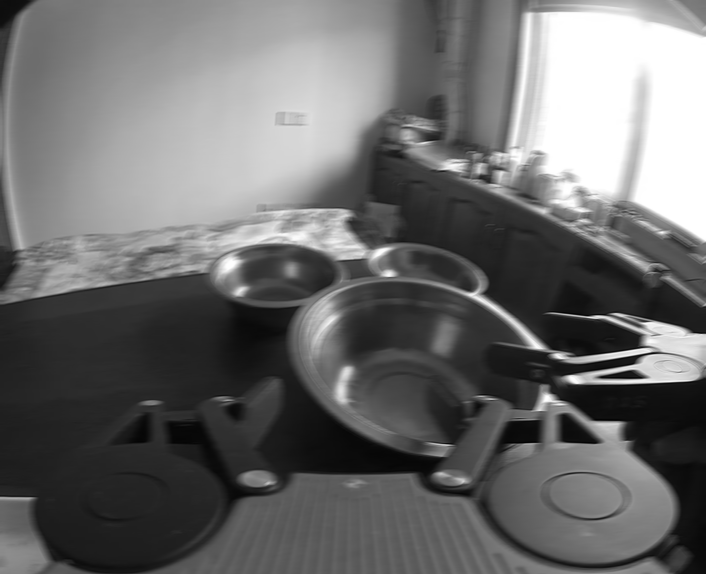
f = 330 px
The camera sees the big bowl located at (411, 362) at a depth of twenty-six centimetres.
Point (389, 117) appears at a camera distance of one hundred ninety-one centimetres.
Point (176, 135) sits one hundred forty-nine centimetres from the camera.
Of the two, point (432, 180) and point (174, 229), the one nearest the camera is point (174, 229).
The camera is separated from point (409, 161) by one hundred seventy-nine centimetres.
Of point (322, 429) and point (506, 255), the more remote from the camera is point (506, 255).
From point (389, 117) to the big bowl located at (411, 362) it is two hundred ten centimetres.
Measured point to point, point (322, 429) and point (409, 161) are one hundred eighty-seven centimetres apart.
